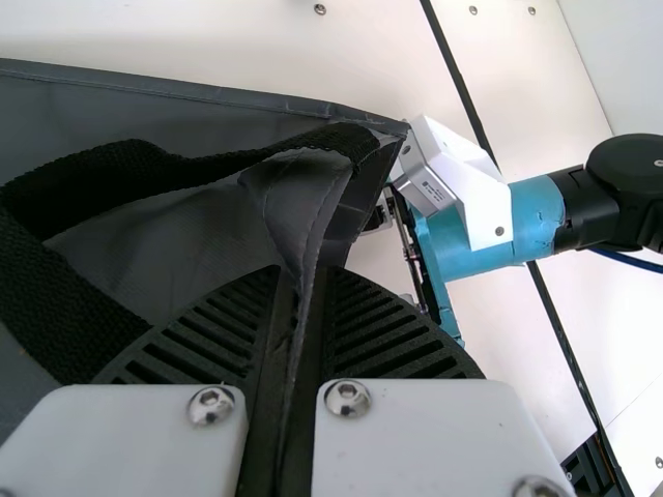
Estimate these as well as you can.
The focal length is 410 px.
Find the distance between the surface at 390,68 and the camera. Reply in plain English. In this image, the depth of the surface at 390,68 is roughly 18.2in.
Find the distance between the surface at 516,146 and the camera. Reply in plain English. In this image, the depth of the surface at 516,146 is roughly 21.0in.
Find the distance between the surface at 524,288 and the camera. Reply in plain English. In this image, the depth of the surface at 524,288 is roughly 19.2in.
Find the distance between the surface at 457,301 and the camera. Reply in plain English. In this image, the depth of the surface at 457,301 is roughly 17.2in.
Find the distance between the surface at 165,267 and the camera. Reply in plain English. In this image, the depth of the surface at 165,267 is roughly 10.9in.
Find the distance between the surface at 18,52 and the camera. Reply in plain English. In this image, the depth of the surface at 18,52 is roughly 12.0in.
